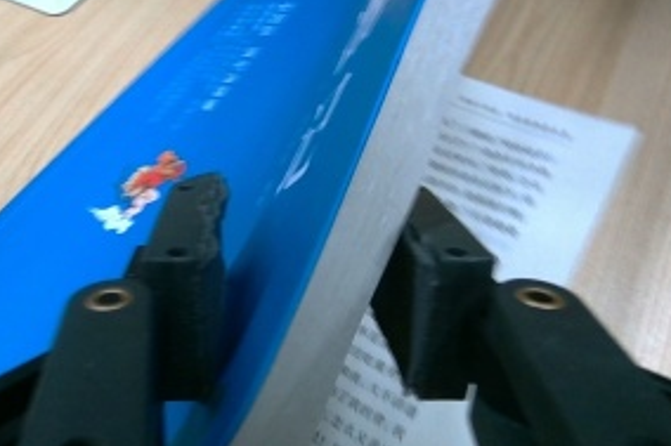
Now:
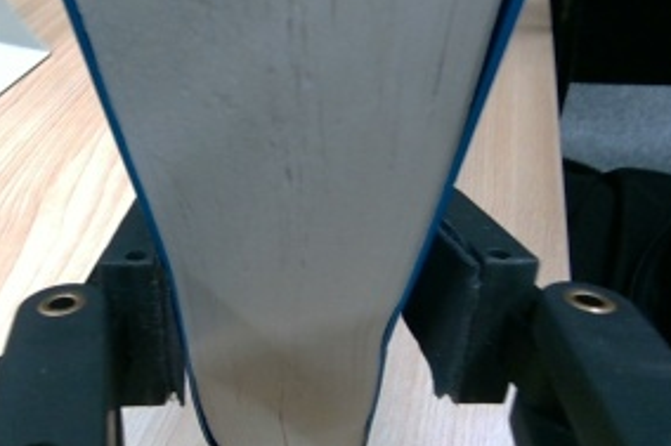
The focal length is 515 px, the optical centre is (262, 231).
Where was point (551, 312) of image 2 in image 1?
on the gripper
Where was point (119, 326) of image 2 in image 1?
on the gripper
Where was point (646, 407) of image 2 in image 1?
on the gripper
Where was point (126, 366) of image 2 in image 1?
on the gripper
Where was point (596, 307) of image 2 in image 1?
on the gripper
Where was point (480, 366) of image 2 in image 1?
on the gripper
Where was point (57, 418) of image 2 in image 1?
on the gripper
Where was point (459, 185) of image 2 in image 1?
out of view
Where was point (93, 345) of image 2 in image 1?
on the gripper
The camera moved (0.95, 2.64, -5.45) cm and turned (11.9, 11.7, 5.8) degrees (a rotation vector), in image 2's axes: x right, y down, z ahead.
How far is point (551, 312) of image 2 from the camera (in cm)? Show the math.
Same point in image 1: it moves with the camera, so can't triangulate
Depth by eye ~ 7.2 cm
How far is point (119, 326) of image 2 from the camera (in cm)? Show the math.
Same point in image 1: it moves with the camera, so can't triangulate
Depth by eye ~ 8.3 cm
